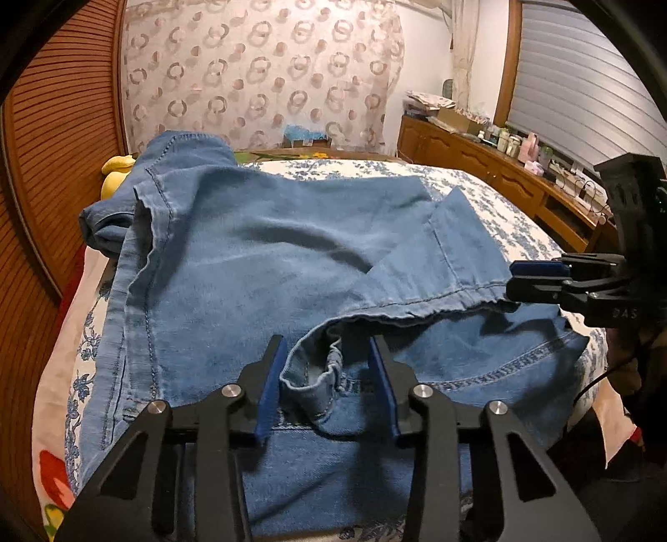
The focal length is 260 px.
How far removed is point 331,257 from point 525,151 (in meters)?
1.778

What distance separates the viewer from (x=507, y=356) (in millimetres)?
131

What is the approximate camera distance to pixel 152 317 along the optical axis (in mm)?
123

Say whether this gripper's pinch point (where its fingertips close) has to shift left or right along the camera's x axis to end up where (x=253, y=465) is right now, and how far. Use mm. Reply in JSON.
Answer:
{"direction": "left", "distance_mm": 30}

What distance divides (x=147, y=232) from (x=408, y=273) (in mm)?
163

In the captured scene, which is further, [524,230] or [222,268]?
[524,230]

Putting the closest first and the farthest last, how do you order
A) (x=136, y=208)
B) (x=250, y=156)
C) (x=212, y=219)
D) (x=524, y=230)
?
(x=136, y=208) < (x=212, y=219) < (x=524, y=230) < (x=250, y=156)

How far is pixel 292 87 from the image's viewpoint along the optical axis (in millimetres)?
1525

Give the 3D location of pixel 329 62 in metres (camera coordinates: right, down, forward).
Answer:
(0.010, -1.640, 1.435)

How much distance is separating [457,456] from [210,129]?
6.883ft

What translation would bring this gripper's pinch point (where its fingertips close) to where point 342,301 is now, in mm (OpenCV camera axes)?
(9, -23, 21)

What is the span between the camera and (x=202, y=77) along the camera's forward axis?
4.090 ft

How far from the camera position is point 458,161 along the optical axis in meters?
1.476

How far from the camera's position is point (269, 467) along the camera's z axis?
0.274 ft

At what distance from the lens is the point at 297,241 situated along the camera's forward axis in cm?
18.5

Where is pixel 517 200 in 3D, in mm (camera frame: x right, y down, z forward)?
(1050, -447, 1114)

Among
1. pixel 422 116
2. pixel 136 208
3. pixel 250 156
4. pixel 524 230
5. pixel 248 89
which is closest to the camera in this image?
pixel 136 208

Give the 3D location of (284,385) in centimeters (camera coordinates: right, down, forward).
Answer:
(-1.8, 4.3, 10.1)

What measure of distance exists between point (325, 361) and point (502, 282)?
14.2 cm

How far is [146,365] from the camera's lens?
0.341 ft

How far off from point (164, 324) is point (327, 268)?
4.31 inches

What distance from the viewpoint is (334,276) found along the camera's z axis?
0.169 m

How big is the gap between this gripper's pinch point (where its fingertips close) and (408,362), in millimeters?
43

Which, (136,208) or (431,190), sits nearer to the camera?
(136,208)

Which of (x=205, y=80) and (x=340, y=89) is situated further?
(x=340, y=89)

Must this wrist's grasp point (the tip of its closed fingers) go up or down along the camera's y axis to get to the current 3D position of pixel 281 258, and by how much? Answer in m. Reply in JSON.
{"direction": "up", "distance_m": 0.050}
